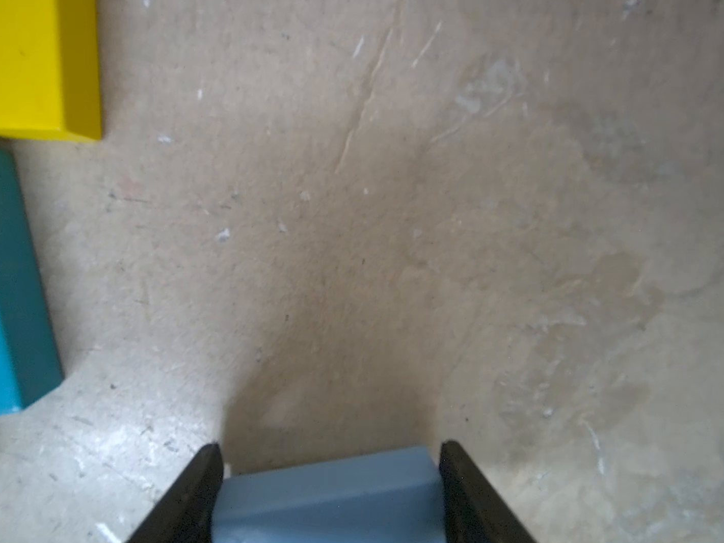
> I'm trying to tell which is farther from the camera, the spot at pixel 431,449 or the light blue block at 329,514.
The spot at pixel 431,449.
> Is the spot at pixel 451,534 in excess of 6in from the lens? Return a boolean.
False
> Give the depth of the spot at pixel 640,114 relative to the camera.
Around 4.0in.
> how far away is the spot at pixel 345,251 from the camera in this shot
Around 3.7in.
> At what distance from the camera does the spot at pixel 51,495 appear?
Around 3.6in.
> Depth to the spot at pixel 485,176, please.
Around 3.9in.
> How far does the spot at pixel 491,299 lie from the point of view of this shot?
Around 4.1in.
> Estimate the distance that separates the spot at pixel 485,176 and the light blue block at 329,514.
Around 3.6in.
